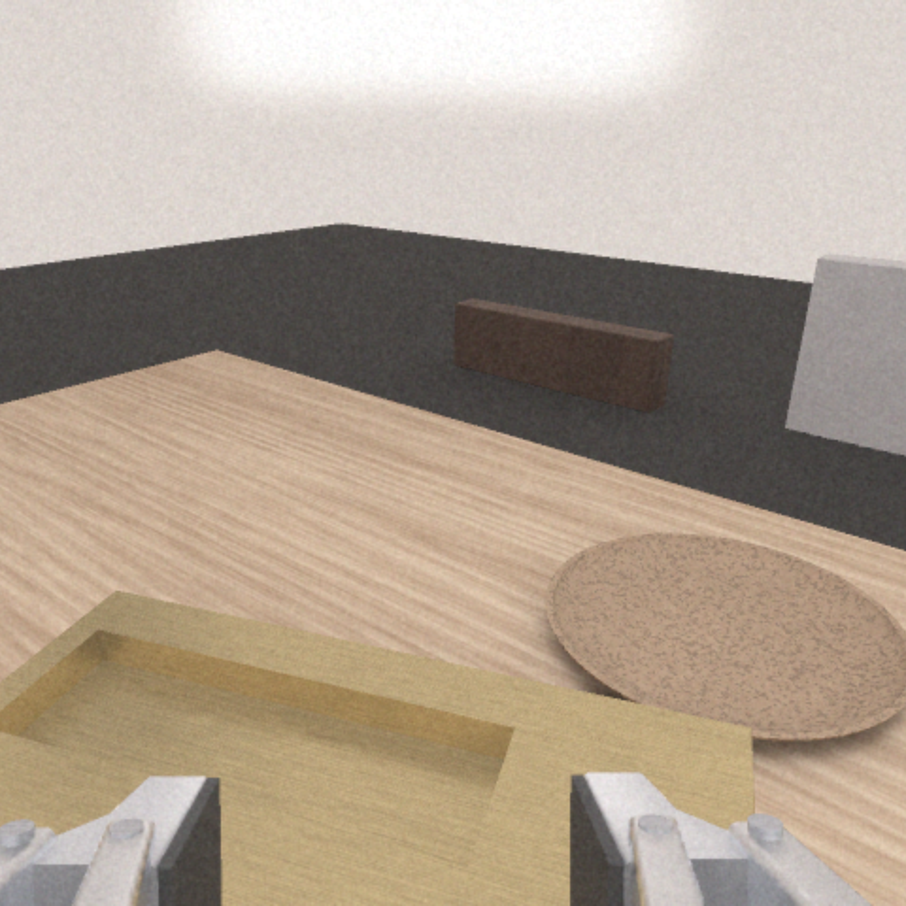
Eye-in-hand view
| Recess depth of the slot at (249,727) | 0.012 meters |
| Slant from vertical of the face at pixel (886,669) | 65° |
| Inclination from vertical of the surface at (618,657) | 89° |
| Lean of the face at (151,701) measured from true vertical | 90° |
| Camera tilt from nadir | 67° |
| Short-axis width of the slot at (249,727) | 0.047 meters |
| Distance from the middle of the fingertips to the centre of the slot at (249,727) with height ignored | 0.087 meters |
